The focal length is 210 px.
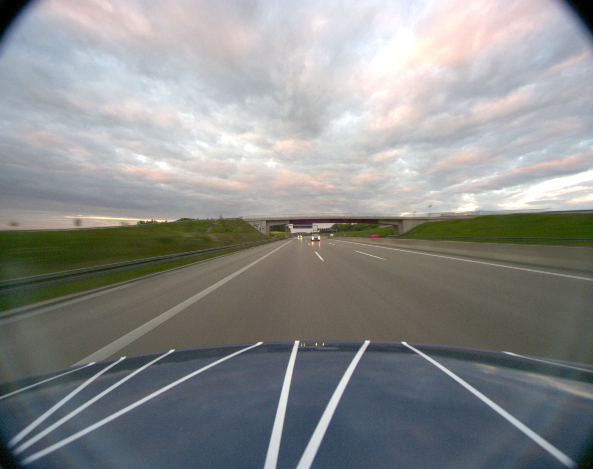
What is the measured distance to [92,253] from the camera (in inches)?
375

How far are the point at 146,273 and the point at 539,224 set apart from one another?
154 ft

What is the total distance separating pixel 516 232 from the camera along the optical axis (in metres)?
31.8

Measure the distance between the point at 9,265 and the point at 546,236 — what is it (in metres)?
46.3

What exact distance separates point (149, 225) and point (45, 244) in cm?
6687

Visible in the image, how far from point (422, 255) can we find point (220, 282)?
12925mm

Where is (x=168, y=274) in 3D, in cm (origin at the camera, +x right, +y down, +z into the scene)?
(-580, 170, 936)

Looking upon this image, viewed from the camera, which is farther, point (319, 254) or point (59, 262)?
point (319, 254)

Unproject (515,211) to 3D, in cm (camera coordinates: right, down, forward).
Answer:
(4399, -503, 4215)

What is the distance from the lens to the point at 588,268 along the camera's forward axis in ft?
22.8

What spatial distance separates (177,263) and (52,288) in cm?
574

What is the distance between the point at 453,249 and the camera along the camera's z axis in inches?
526

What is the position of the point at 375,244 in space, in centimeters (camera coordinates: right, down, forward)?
(1004, 100, 2676)

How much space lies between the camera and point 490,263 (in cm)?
1016

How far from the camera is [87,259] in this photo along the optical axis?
29.5ft

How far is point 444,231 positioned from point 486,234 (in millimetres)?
12385

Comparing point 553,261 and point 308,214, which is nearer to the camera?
point 553,261

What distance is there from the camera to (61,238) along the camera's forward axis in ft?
30.0

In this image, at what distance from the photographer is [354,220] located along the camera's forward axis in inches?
2685

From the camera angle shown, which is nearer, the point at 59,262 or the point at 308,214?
the point at 59,262

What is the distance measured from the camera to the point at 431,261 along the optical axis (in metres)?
11.4

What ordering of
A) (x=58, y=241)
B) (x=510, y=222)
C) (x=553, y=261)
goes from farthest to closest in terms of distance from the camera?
(x=510, y=222)
(x=58, y=241)
(x=553, y=261)

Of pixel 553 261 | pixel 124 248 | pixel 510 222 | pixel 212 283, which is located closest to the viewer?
pixel 212 283
